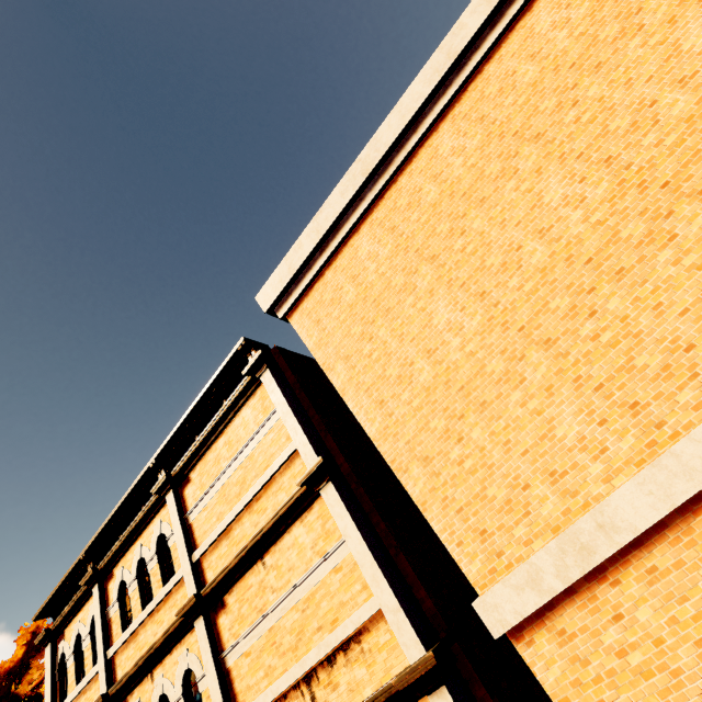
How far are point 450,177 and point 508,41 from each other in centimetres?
257

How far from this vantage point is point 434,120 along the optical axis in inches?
259

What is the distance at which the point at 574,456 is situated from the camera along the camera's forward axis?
4.09 meters

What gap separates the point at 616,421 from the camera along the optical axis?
3943mm

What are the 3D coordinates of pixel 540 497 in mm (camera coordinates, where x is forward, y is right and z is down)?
(4191, 2259, 1749)

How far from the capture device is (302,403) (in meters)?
7.21

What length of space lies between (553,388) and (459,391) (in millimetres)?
1196

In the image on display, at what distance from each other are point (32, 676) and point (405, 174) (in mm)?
18987

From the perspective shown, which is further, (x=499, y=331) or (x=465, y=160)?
(x=465, y=160)

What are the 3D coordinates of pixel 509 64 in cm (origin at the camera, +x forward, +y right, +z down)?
(598, 270, -488)

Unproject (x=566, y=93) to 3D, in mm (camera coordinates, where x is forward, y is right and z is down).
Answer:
(5250, 3224, -3847)

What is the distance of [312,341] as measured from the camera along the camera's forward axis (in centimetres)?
712

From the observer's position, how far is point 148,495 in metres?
9.20

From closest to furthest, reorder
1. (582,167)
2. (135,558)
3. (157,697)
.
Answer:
(582,167)
(157,697)
(135,558)

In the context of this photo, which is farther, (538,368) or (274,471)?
(274,471)

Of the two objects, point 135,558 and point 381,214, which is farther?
point 135,558

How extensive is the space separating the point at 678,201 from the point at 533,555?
4.45 meters

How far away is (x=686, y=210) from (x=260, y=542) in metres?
7.94

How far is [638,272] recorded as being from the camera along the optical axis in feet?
13.7

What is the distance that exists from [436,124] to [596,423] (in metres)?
5.85

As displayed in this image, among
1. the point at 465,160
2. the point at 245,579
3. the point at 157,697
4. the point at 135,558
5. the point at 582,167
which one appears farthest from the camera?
the point at 135,558

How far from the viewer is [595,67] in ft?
16.7

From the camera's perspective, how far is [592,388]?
4.15 meters
